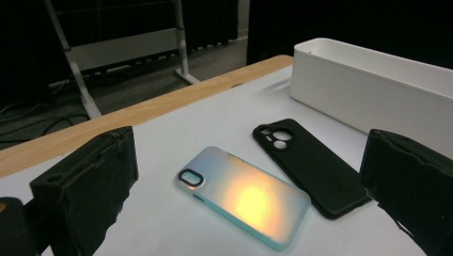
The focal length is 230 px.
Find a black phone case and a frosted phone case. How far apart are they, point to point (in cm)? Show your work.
Black phone case: at (316, 170), depth ≈ 28.3 cm
Frosted phone case: at (262, 203), depth ≈ 24.5 cm
Difference in the image plane ≈ 7.8 cm
Depth difference = 28.3 - 24.5 = 3.8 cm
Distance = √(difference in the image plane² + depth difference²) = √(7.8² + 3.8²) = 8.7 cm
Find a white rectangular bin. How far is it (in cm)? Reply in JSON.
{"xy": [384, 92], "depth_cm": 30.5}
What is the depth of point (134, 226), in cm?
23.3
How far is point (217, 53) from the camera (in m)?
2.369
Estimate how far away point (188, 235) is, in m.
0.226
